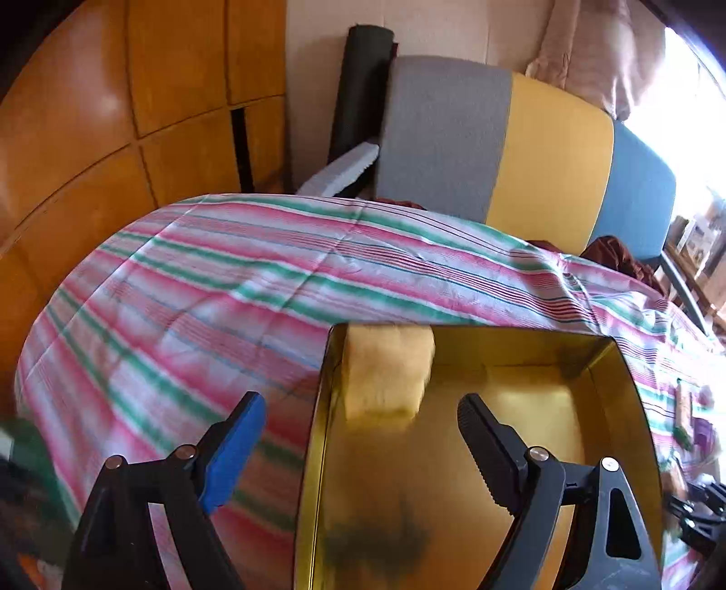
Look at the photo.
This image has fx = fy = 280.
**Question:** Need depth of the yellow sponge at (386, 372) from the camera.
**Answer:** It's roughly 0.172 meters from the lens.

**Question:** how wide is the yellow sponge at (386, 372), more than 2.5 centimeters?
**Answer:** yes

